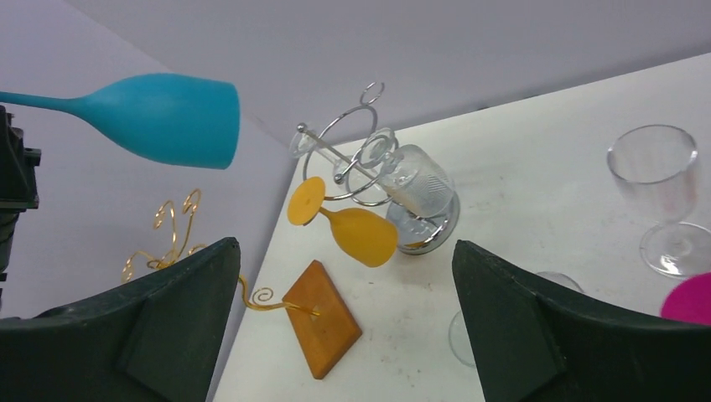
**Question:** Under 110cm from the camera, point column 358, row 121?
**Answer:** yes

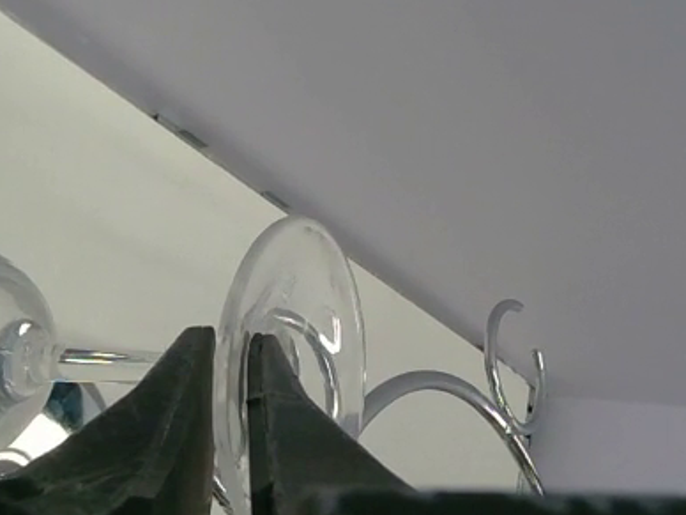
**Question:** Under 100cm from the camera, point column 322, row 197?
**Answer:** yes

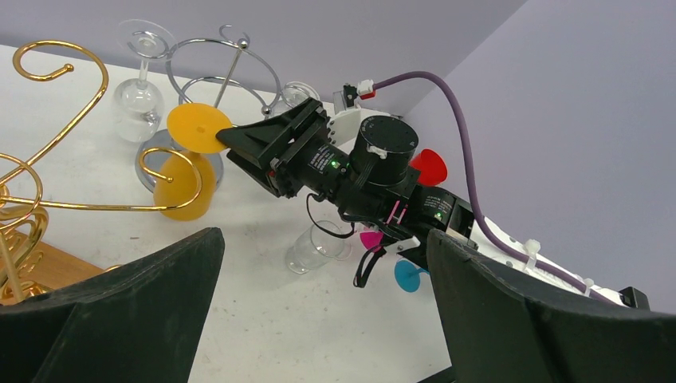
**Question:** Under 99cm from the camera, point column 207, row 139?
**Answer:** yes

